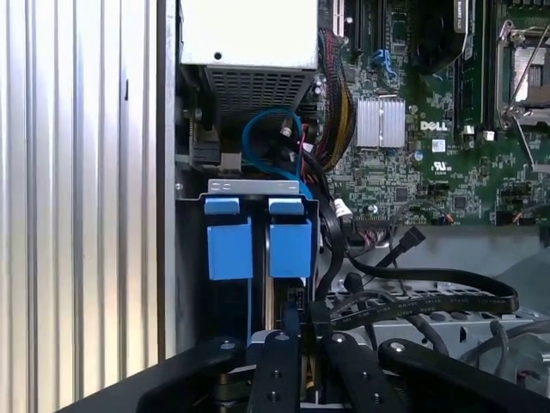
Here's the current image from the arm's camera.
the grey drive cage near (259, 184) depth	16.3 cm
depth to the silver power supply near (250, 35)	15.1 cm
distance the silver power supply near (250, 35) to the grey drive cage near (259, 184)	6.7 cm
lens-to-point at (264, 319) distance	17.5 cm
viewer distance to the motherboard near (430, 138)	31.0 cm
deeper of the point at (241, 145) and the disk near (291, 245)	the point at (241, 145)
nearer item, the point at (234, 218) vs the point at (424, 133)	the point at (234, 218)
